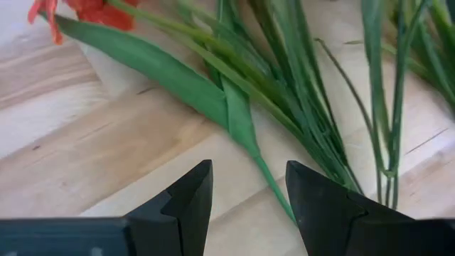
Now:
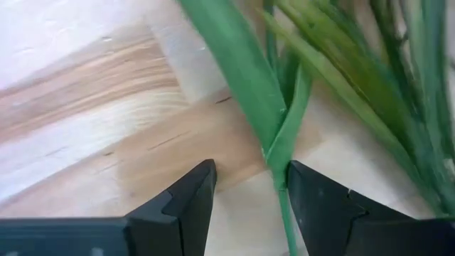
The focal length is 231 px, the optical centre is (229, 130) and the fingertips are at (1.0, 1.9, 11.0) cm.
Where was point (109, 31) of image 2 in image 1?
[24, 32]
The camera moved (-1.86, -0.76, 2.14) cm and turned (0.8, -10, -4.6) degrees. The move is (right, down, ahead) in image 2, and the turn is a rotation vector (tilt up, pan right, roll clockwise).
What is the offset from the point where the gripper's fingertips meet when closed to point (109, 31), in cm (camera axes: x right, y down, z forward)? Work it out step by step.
In image 1: (24, 32)
Lens distortion: small
Corrected for the turn = (24, 32) rotated by (-0.8, 10, 4.6) degrees = (95, 35)
Shift in x = 95 - 109 = -14 px
Pixels from centre = 95 - 229 = -134 px
Depth = (focal length * move right - pixels from centre * move ahead) / shift = (231 * (-1.86) - (-134) * 2.14) / (-14) = (-429.66 - (-286.76)) / (-14) = -142.9 / (-14) = 10.2 cm
Right of the camera = (x - centre x) * depth / focal length = (109 - 229) * 10.2 / 231 = -5.3 cm
Down from the camera = (y - centre y) * depth / focal length = (31 - 130) * 10.2 / 231 = -4.4 cm
From the fingertips = (right, down, depth) - fingertips = (-5.3, -4.4, 10.2) - (1.0, 1.9, 11.0) = (-6.3, -6.3, -0.8) cm
Between the fingers? no
